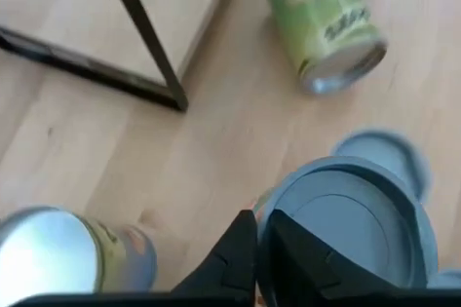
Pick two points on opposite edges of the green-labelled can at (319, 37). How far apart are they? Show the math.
Physical size ≈ 5.9 cm
Edge pixels: (289, 51), (368, 17)
Apparent size = √((368 − 289)² + (51 − 17)²) = 86 px
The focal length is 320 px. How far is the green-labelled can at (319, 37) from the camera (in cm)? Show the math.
Depth = focal length × physical size ÷ apparent size = 320 × 5.9 ÷ 86 = 22.0 cm
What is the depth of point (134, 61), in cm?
24.3
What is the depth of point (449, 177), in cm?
25.3
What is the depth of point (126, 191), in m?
0.265
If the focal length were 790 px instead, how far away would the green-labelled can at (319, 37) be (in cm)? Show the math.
Depth = focal length × physical size ÷ apparent size = 790 × 5.9 ÷ 86 = 54.2 cm
